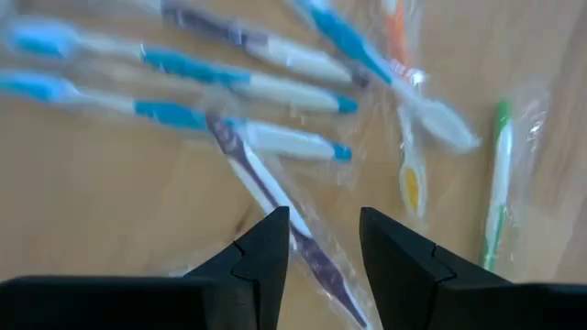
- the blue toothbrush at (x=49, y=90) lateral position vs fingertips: left 136 millimetres
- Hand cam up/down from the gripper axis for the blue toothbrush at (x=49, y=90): up
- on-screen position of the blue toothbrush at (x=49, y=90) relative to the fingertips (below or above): above
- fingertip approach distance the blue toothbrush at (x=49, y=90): 57 millimetres
